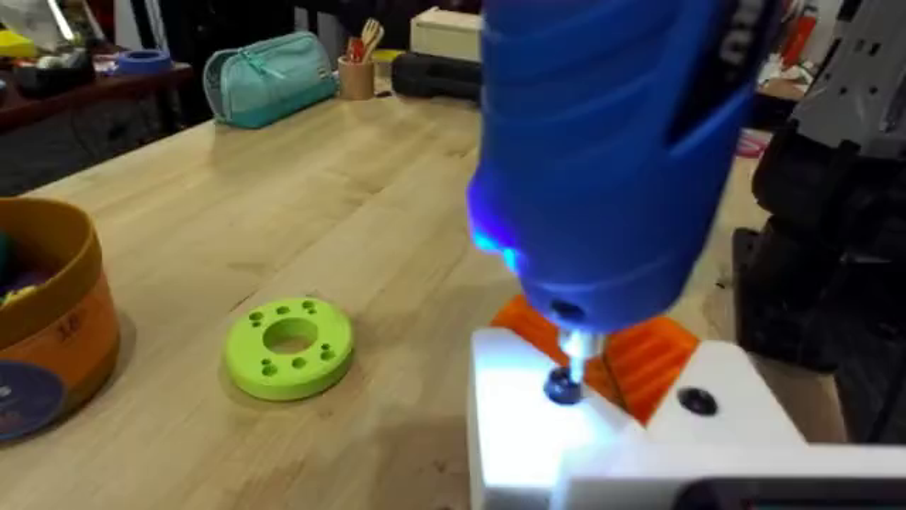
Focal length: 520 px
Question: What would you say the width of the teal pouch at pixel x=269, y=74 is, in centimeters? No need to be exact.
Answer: 11 centimeters.

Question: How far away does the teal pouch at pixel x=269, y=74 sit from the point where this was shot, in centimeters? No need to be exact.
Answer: 72 centimeters.

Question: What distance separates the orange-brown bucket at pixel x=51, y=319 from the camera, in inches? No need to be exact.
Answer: 11 inches.

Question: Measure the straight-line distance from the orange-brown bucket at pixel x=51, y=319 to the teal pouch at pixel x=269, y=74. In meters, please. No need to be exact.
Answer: 0.52 meters.

